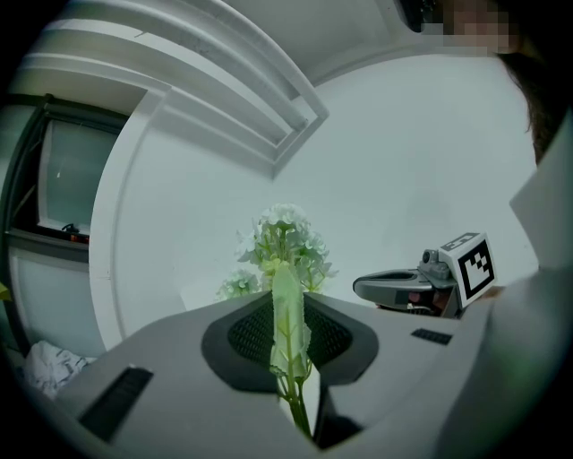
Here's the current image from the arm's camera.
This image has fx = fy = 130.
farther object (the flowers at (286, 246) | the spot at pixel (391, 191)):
the spot at pixel (391, 191)
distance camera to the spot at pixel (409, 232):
18.8 inches
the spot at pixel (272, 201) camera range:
42.2 inches
